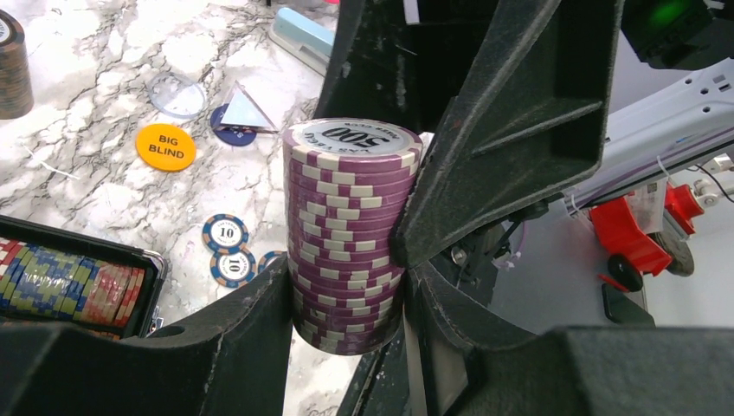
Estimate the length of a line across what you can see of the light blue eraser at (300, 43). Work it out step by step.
Physical size ≈ 4.8 cm
Edges: (294, 56), (311, 21)
Size in the image = √((311 - 294)² + (56 - 21)²) = 39 px
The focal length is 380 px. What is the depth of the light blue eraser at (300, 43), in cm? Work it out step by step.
Distance from the camera = focal length × physical size / size in the image = 380 × 4.8 / 39 = 46.8 cm
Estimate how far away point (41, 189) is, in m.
0.272
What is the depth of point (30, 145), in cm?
27.9
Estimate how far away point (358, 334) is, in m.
0.118
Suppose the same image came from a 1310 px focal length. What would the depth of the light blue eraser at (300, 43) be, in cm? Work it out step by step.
Distance from the camera = focal length × physical size / size in the image = 1310 × 4.8 / 39 = 161.2 cm
